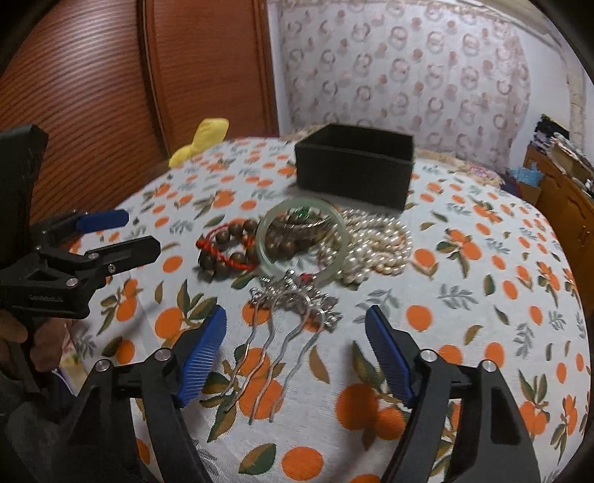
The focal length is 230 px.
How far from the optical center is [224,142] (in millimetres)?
469

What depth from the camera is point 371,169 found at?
8.24 inches

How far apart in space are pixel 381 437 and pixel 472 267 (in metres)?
0.162

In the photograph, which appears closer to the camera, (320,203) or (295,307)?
(295,307)

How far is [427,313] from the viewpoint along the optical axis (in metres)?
0.138

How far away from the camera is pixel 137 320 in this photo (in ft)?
0.483

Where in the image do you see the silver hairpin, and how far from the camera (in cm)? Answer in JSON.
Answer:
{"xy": [291, 300], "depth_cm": 15.3}

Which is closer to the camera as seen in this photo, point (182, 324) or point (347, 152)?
point (182, 324)

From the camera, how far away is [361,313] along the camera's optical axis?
146 millimetres

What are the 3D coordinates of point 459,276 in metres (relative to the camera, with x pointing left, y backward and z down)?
(-0.139, -0.157, 0.022)

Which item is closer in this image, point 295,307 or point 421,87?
point 295,307

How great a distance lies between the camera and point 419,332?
0.129 m

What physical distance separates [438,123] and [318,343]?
214.2 cm

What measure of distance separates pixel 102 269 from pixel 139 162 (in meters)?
0.834

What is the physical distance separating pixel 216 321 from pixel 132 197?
34.7cm

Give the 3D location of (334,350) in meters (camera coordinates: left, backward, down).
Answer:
(-0.024, -0.129, 0.061)

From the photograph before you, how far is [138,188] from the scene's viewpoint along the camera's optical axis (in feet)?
2.325

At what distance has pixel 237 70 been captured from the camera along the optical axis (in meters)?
0.872
